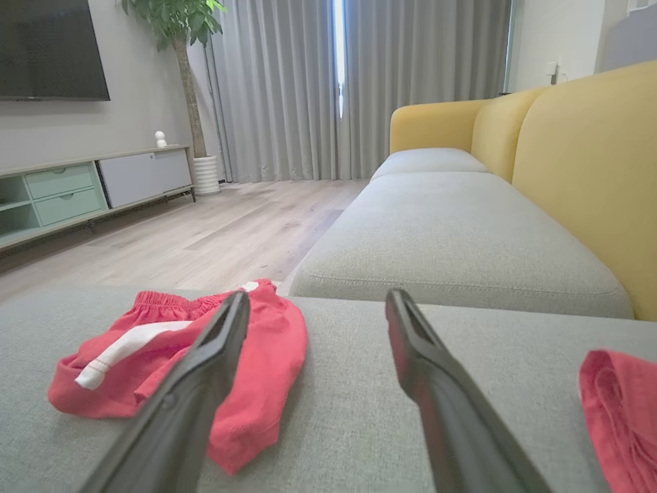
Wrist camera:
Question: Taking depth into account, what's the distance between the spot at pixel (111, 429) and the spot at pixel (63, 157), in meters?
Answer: 2.71 m

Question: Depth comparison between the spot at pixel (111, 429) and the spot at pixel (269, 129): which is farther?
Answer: the spot at pixel (269, 129)

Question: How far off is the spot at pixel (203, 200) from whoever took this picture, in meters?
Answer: 3.11 m

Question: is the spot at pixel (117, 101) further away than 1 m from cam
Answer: yes

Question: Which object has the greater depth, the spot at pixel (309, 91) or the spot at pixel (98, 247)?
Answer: the spot at pixel (309, 91)

